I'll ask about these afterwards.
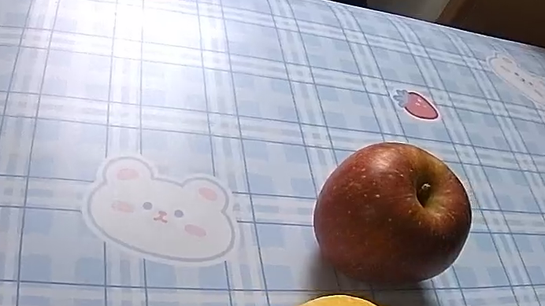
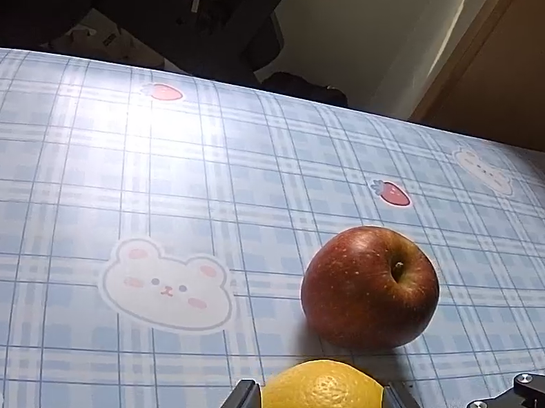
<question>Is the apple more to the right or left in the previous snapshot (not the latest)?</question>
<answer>right</answer>
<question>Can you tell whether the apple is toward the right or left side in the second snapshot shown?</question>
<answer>right</answer>
